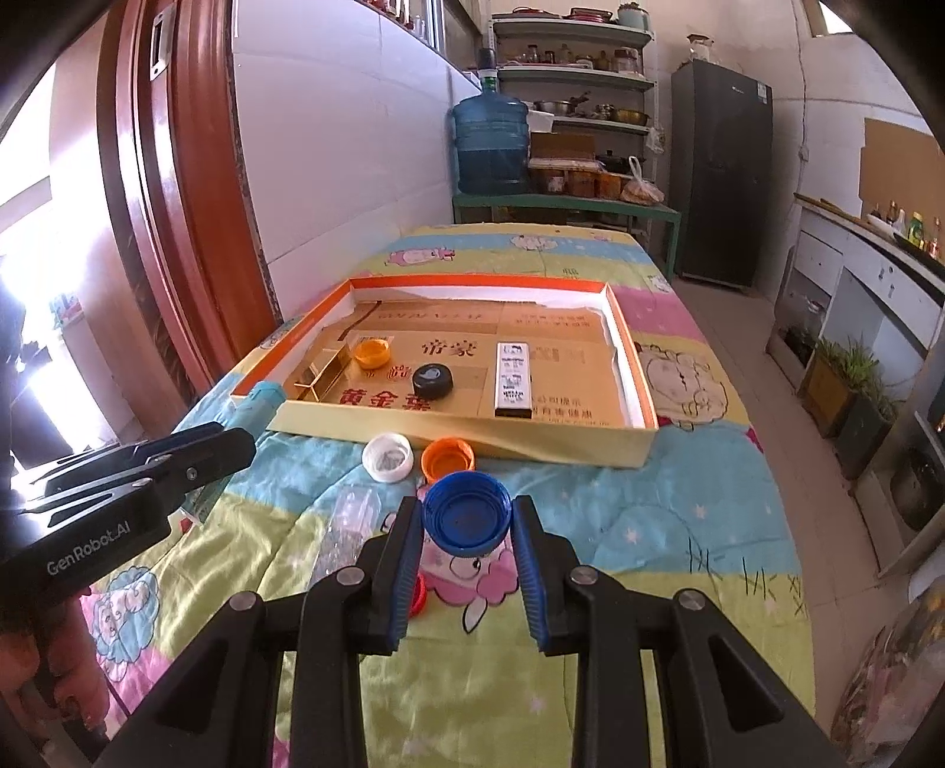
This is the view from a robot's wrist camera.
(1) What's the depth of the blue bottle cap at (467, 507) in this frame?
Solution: 12.3 centimetres.
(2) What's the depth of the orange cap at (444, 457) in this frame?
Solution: 21.9 centimetres.
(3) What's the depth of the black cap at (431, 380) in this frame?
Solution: 26.7 centimetres.
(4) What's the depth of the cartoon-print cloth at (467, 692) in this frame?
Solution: 12.2 centimetres.
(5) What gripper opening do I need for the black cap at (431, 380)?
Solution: 2.9 centimetres.
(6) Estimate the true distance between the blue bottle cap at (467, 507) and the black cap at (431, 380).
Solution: 15.7 centimetres.
